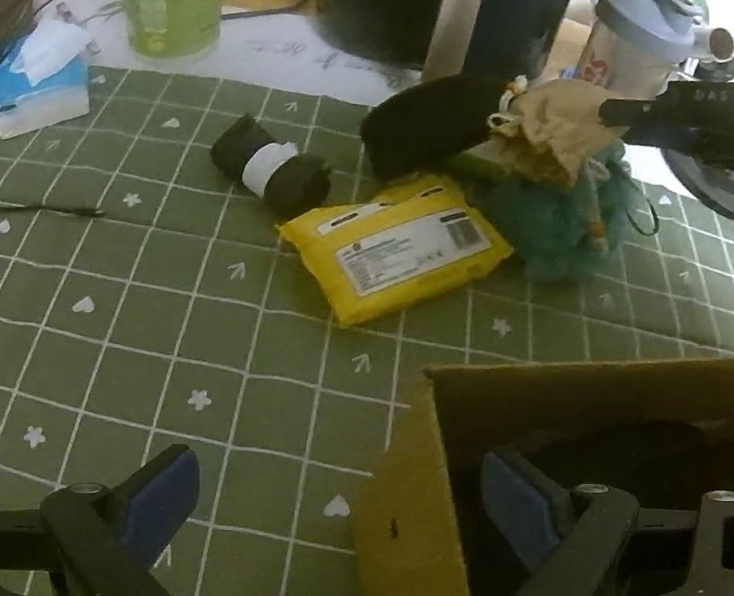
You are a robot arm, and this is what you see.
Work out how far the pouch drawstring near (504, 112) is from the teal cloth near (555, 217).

I'd say 0.080 metres.

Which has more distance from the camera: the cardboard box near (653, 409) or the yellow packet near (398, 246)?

The yellow packet is further.

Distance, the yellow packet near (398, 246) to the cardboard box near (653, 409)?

That's roughly 0.198 metres.

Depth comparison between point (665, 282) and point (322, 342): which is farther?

Point (665, 282) is deeper.

